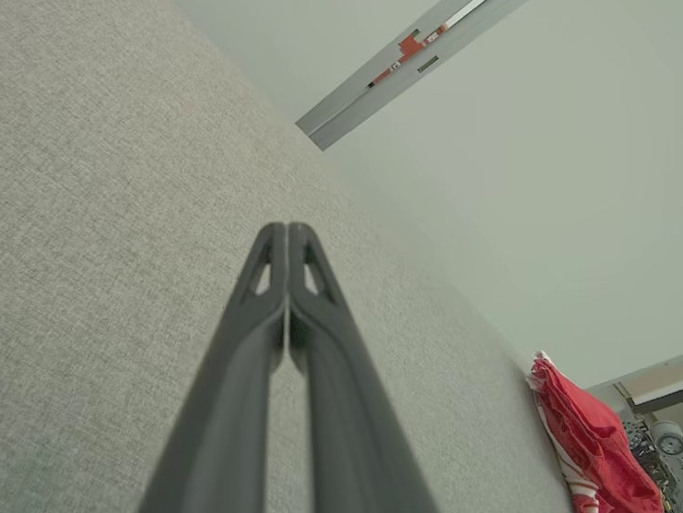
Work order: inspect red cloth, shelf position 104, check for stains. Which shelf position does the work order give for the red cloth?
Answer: Shelf position 104
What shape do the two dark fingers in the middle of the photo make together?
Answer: Together they make a narrow wedge that tapers toward the tips.
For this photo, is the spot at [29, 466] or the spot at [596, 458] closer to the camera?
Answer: The spot at [29, 466]
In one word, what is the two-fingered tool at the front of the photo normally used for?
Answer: Gripping
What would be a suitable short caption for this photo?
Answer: Gripper above a grey woven surface
